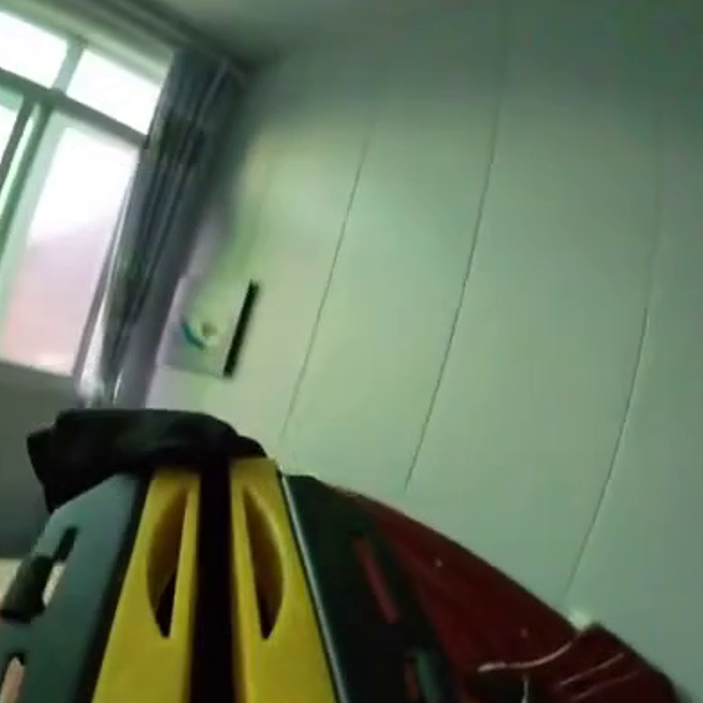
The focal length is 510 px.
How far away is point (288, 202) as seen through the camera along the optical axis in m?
2.523

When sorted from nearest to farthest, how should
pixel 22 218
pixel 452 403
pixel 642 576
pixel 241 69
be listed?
pixel 642 576 → pixel 452 403 → pixel 22 218 → pixel 241 69

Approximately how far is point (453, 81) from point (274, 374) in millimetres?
1555

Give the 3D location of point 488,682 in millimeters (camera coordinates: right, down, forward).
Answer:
(424, 856, 1183)

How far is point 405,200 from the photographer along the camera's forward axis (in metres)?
2.121

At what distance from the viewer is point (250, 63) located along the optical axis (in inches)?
120.79

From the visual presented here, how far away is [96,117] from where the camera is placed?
8.263 feet

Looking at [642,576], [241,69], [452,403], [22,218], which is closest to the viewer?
[642,576]

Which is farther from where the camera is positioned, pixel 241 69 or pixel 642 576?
pixel 241 69

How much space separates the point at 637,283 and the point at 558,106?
31.08 inches

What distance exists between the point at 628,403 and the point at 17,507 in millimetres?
2743

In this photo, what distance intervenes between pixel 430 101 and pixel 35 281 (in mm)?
2167

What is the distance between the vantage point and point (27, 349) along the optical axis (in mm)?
2372

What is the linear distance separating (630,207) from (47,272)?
2679mm

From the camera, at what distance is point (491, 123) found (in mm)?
2002

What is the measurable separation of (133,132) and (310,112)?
1.012 metres

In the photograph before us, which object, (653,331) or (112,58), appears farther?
(112,58)

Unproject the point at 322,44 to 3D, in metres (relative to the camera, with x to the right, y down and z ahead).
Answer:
(-0.069, -1.831, 2.811)

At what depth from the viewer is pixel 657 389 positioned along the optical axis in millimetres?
1396

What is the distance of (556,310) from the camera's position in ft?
5.409

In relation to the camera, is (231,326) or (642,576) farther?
(231,326)

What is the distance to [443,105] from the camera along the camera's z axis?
7.115 feet

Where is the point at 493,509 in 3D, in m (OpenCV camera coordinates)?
(0.461, 0.469, 1.534)
